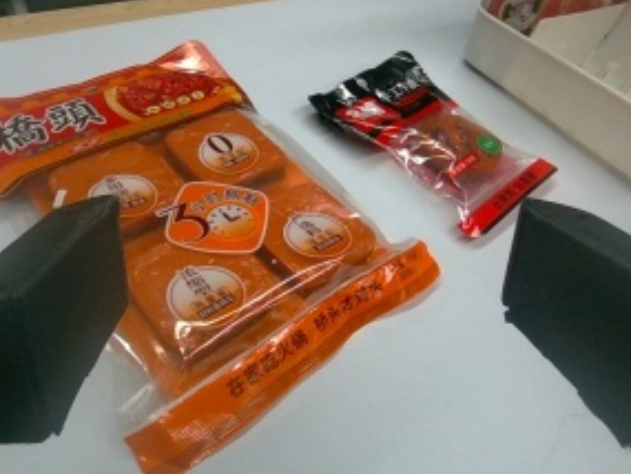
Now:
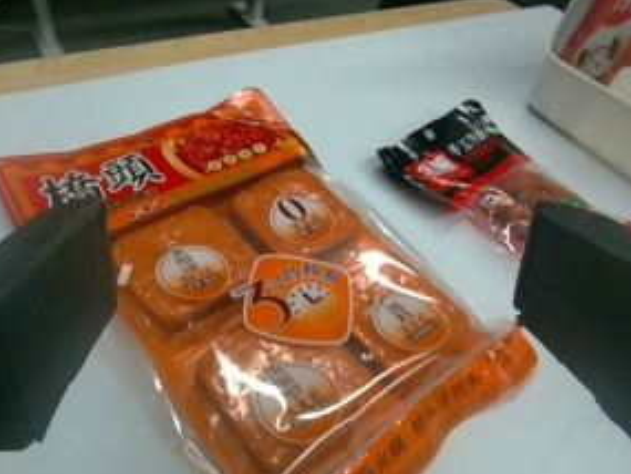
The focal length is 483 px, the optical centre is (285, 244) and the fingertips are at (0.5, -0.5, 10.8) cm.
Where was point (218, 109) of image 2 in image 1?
[161, 61]
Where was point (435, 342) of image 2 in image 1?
[338, 251]
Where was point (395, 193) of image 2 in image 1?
[325, 135]
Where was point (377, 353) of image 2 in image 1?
[285, 260]
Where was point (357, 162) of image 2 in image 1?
[293, 108]
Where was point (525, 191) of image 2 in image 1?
[445, 132]
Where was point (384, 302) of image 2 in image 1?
[296, 220]
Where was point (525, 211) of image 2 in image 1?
[441, 149]
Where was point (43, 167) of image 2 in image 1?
out of view
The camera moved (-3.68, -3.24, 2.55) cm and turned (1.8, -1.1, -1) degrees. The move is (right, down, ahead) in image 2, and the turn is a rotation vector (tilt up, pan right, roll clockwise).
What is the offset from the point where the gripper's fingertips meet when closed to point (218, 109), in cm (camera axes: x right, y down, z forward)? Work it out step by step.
In image 1: (161, 61)
Lens distortion: small
Corrected for the turn = (161, 61) rotated by (-1.8, 1.1, 1) degrees = (175, 77)
Disparity in x = 175 - 218 = -43 px
Pixels from centre = 175 - 285 = -110 px
Depth = (focal length * move right - pixels from centre * move ahead) / disparity = (483 * (-3.68) - (-110) * 2.55) / (-43) = (-1777.44 - (-280.5)) / (-43) = -1496.94 / (-43) = 34.8 cm
Right of the camera = (x - centre x) * depth / focal length = (218 - 285) * 34.8 / 483 = -4.8 cm
Down from the camera = (y - centre y) * depth / focal length = (109 - 244) * 34.8 / 483 = -9.7 cm
Offset = (right, down, depth) - fingertips = (-4.8, -9.7, 34.8) - (0.5, -0.5, 10.8) = (-5.3, -9.2, 24.0) cm
If I closed now, would that point be between the fingertips? no
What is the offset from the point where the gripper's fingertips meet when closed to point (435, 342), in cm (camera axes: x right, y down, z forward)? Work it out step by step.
In image 1: (338, 251)
Lens distortion: small
Corrected for the turn = (338, 251) rotated by (-1.8, 1.1, 1) degrees = (347, 267)
Disparity in x = 347 - 435 = -88 px
Pixels from centre = 347 - 285 = 62 px
Depth = (focal length * move right - pixels from centre * move ahead) / disparity = (483 * (-3.68) - 62 * 2.55) / (-88) = (-1777.44 - 158.1) / (-88) = -1935.54 / (-88) = 22.0 cm
Right of the camera = (x - centre x) * depth / focal length = (435 - 285) * 22.0 / 483 = 6.8 cm
Down from the camera = (y - centre y) * depth / focal length = (342 - 244) * 22.0 / 483 = 4.5 cm
Offset = (right, down, depth) - fingertips = (6.8, 4.5, 22.0) - (0.5, -0.5, 10.8) = (6.3, 5.0, 11.2) cm
If I closed now, would that point be between the fingertips? no
